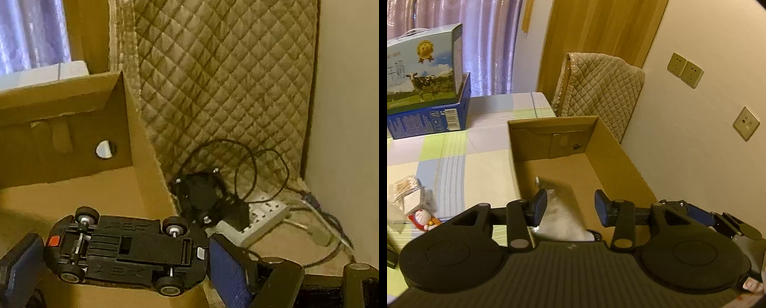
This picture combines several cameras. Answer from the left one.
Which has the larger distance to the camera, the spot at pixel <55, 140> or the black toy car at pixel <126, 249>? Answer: The spot at pixel <55, 140>.
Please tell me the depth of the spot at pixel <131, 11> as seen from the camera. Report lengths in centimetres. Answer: About 63.8 cm.
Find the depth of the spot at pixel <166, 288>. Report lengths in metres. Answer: About 0.134 m.
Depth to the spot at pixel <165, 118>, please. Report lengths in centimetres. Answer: About 75.5 cm.
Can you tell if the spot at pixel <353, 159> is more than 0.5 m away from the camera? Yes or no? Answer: Yes.
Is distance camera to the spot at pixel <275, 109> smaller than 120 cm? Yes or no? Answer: Yes.
